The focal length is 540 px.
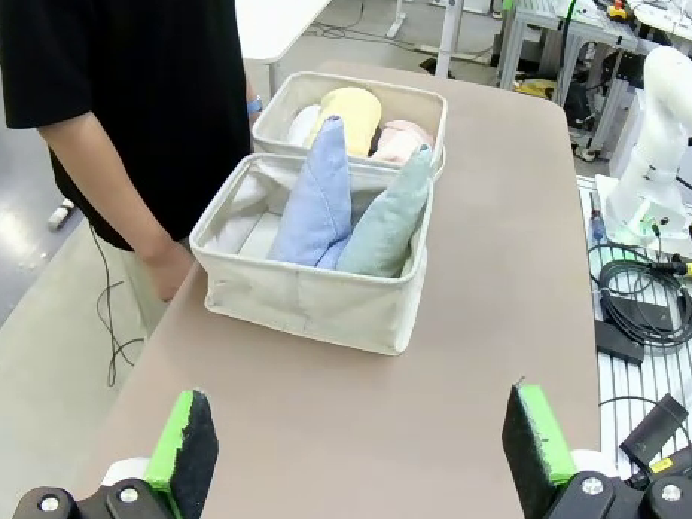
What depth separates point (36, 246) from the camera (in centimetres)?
201.2

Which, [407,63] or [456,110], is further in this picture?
[407,63]

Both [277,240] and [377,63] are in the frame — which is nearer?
[277,240]

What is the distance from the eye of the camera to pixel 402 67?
11.121 ft

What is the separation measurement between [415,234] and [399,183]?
0.229ft

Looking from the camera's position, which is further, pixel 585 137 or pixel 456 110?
pixel 585 137

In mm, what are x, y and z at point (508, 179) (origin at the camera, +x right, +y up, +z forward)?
(302, 149, 966)

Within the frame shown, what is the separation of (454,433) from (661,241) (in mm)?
751

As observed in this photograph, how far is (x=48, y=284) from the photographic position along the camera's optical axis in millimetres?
1871

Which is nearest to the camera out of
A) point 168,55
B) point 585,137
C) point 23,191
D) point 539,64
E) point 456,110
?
point 168,55

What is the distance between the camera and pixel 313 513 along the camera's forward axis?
21.12 inches

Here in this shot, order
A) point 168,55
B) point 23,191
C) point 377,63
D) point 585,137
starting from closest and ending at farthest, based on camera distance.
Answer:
point 168,55 < point 23,191 < point 585,137 < point 377,63

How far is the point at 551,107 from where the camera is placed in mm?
1178

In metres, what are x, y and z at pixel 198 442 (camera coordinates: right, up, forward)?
(-0.036, -0.045, 0.124)

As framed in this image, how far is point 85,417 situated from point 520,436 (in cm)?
169.4

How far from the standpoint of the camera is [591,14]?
213.4 cm

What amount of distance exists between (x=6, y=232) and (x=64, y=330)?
703 millimetres

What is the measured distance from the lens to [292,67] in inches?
130.58

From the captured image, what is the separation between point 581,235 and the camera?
867mm

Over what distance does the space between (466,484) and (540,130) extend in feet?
2.65

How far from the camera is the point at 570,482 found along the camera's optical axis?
0.318 feet

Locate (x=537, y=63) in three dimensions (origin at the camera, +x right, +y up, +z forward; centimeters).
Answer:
(110.5, 112.8, 283.0)

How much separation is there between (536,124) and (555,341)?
23.27 inches
